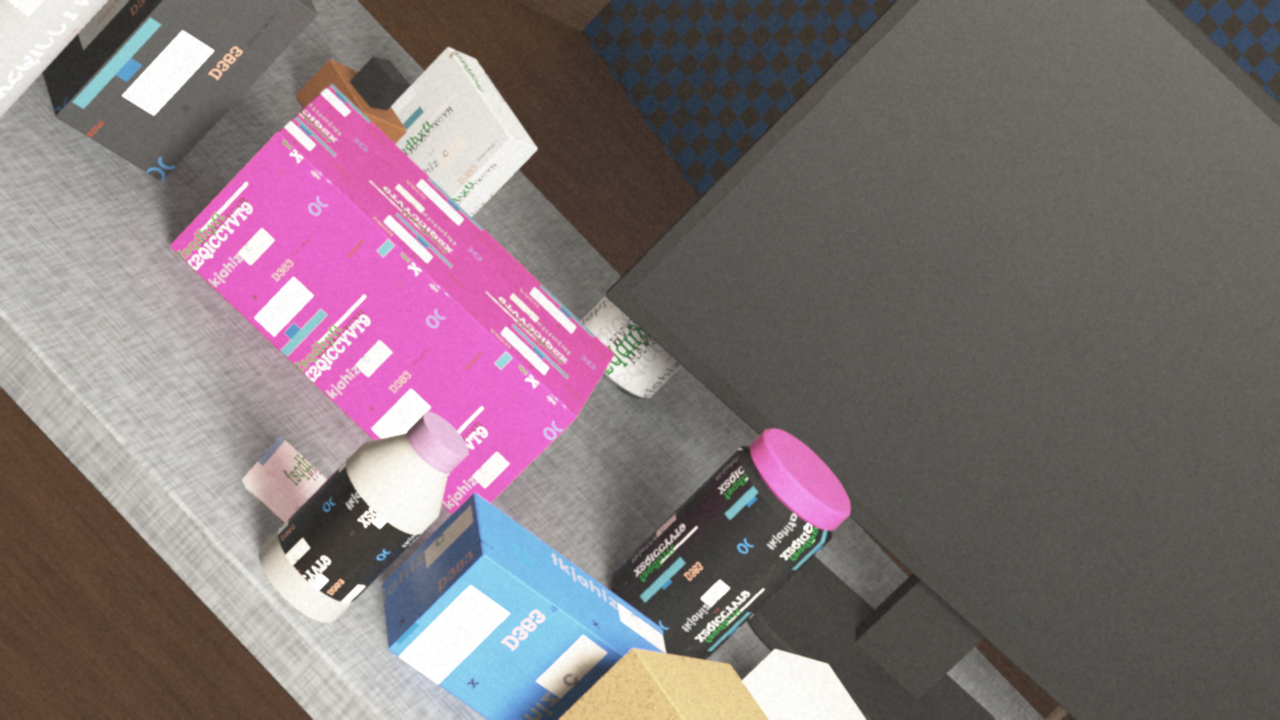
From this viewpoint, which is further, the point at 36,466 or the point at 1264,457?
the point at 36,466

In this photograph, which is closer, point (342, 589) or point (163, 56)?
point (342, 589)

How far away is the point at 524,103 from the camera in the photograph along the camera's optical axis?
19.718 ft

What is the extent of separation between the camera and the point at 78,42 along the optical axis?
2482 mm

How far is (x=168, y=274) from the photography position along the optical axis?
7.931 feet

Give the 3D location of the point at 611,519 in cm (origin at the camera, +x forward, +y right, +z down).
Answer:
(264.2, -1.7, 9.5)

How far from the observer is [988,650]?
18.859 ft

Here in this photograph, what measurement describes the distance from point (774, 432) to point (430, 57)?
3370 mm

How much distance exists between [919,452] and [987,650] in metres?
3.06

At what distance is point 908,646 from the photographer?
2765mm

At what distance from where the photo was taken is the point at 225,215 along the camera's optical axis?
2437 millimetres

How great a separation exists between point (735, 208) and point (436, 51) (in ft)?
10.68

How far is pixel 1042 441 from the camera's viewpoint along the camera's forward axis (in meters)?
2.70

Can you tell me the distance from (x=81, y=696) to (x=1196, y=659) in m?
1.36

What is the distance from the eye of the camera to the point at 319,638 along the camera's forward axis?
2.21 meters

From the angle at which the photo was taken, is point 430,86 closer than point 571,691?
No

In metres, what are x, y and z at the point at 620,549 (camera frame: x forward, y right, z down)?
(2.617, -0.011, 0.111)
